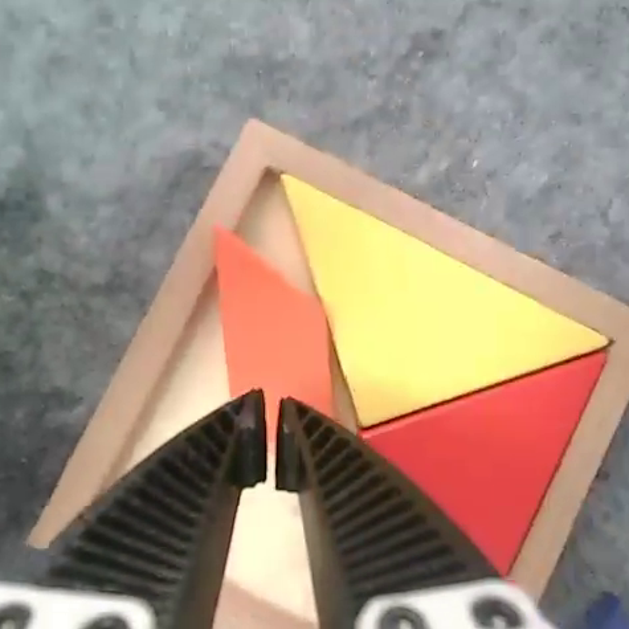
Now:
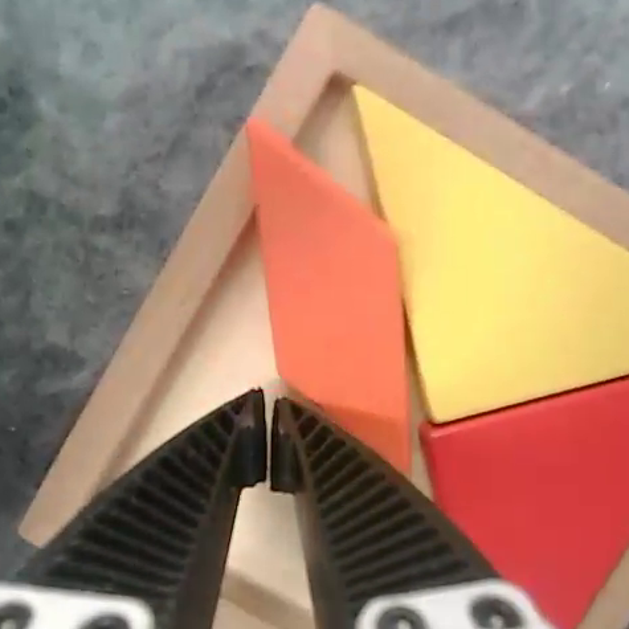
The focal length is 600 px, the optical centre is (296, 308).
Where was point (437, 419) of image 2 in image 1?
[364, 423]
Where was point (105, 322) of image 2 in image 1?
[99, 366]
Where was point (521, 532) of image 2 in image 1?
hidden
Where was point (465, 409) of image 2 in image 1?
[386, 414]
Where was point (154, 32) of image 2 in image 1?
[133, 147]
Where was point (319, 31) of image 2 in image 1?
[255, 137]
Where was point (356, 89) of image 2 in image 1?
[284, 177]
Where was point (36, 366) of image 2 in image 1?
[43, 405]
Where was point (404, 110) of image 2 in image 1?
[322, 190]
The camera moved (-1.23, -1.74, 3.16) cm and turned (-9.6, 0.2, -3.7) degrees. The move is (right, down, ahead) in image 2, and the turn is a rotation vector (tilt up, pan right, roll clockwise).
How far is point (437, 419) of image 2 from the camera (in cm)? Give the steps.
Match in image 1: (364, 423)
Lens distortion: small
Corrected for the turn = (364, 423) rotated by (9.6, -0.2, 3.7) degrees = (356, 325)
Parallax in y = 325 - 419 = -94 px
Pixels from centre = 325 - 308 = 17 px
Depth = (focal length * move down - pixels from centre * move ahead) / parallax = (600 * (-1.74) - 17 * 3.16) / (-94) = (-1044 - 53.72) / (-94) = -1097.72 / (-94) = 11.7 cm
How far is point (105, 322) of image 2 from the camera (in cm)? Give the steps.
Match in image 1: (99, 366)
Lens distortion: small
Corrected for the turn = (99, 366) rotated by (9.6, -0.2, 3.7) degrees = (97, 252)
Parallax in y = 252 - 322 = -70 px
Pixels from centre = 252 - 308 = -56 px
Depth = (focal length * move down - pixels from centre * move ahead) / parallax = (600 * (-1.74) - (-56) * 3.16) / (-70) = (-1044 - (-176.96)) / (-70) = -867.04 / (-70) = 12.4 cm
